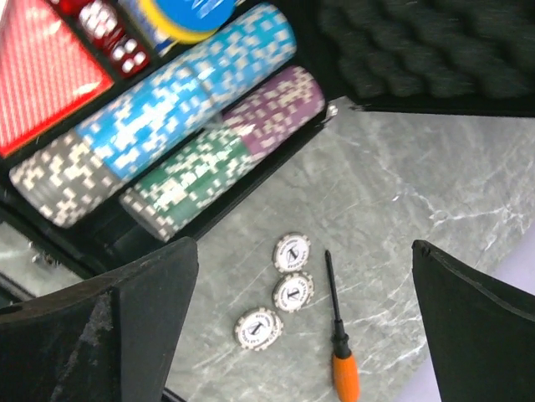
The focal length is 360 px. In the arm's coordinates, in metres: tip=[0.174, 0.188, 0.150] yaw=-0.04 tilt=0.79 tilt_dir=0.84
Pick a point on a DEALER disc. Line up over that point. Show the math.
DEALER disc: pixel (259, 324)
Going straight down, the gripper lands at: (221, 189)
Offset right in the image ≈ 0.038 m
Offset up in the image ≈ -0.142 m
Image right, in the arm's axes = (cos(yaw), sin(yaw)) = (cos(-0.04), sin(-0.04)) = (0.999, -0.040)
Image up, in the arm's axes = (-sin(yaw), cos(yaw)) = (0.040, 0.999)
Move = offset right × image right + offset up × image up = 0.038 × (0.999, -0.040) + (-0.142) × (0.040, 0.999) = (0.032, -0.143) m
New position = tip + move = (0.174, 0.188) + (0.032, -0.143) = (0.206, 0.045) m
Length of the move = √(0.032² + (-0.143)²) = 0.147 m
Lined up to begin with (within 0.02 m)? 0.147 ≥ 0.02, so no
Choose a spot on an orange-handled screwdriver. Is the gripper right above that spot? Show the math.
Orange-handled screwdriver: pixel (345, 374)
Going straight down, the gripper lands at: (221, 189)
Offset right in the image ≈ 0.128 m
Offset up in the image ≈ -0.233 m
Image right, in the arm's axes = (cos(yaw), sin(yaw)) = (cos(-0.04), sin(-0.04)) = (0.999, -0.040)
Image up, in the arm's axes = (-sin(yaw), cos(yaw)) = (0.040, 0.999)
Move = offset right × image right + offset up × image up = 0.128 × (0.999, -0.040) + (-0.233) × (0.040, 0.999) = (0.119, -0.238) m
New position = tip + move = (0.174, 0.188) + (0.119, -0.238) = (0.293, -0.050) m
Length of the move = √(0.119² + (-0.238)²) = 0.266 m
Lined up (within 0.02 m)? 0.266 ≥ 0.02, so no
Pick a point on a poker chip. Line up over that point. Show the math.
Poker chip: pixel (293, 291)
Going straight down, the gripper lands at: (221, 189)
Offset right in the image ≈ 0.074 m
Offset up in the image ≈ -0.119 m
Image right, in the arm's axes = (cos(yaw), sin(yaw)) = (cos(-0.04), sin(-0.04)) = (0.999, -0.040)
Image up, in the arm's axes = (-sin(yaw), cos(yaw)) = (0.040, 0.999)
Move = offset right × image right + offset up × image up = 0.074 × (0.999, -0.040) + (-0.119) × (0.040, 0.999) = (0.069, -0.122) m
New position = tip + move = (0.174, 0.188) + (0.069, -0.122) = (0.243, 0.066) m
Length of the move = √(0.069² + (-0.122)²) = 0.140 m
Lined up to begin with (within 0.02 m)? 0.140 ≥ 0.02, so no
